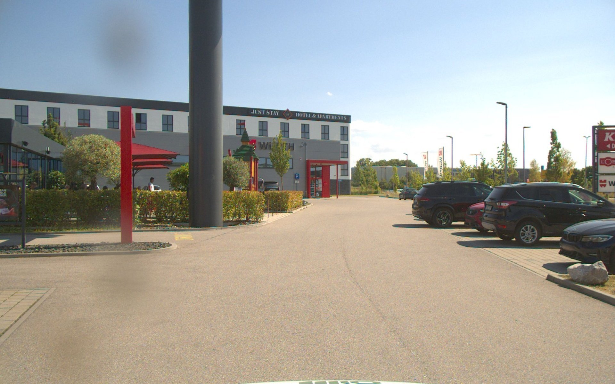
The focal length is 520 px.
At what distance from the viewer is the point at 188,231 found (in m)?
16.8

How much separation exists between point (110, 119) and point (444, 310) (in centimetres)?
8102

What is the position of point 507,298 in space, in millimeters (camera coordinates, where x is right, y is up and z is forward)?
(2763, -1483, 7347)

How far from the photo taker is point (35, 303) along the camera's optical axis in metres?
6.86

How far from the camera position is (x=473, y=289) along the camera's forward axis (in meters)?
8.09

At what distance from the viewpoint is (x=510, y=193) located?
575 inches

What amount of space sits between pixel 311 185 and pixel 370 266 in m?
50.4

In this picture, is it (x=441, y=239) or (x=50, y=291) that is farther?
(x=441, y=239)

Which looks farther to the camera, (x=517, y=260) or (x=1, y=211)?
(x=1, y=211)

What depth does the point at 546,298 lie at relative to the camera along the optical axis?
24.4 feet

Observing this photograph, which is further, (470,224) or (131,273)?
(470,224)

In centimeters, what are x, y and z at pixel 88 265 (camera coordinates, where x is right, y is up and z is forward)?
(-429, -140, 990)

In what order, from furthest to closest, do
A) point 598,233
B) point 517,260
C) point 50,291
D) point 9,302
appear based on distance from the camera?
point 517,260 → point 598,233 → point 50,291 → point 9,302

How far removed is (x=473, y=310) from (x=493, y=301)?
0.79 metres

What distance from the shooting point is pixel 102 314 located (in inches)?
248

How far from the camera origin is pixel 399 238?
15.7 metres

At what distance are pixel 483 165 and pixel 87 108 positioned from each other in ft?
191

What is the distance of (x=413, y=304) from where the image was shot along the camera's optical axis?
22.5ft

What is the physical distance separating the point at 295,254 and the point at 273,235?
4268 mm

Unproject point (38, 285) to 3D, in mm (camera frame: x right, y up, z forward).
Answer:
(-4190, -1419, 7922)

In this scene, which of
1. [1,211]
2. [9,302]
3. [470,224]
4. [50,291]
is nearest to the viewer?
[9,302]

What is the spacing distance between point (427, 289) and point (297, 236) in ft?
26.3

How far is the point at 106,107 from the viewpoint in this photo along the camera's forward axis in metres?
79.4
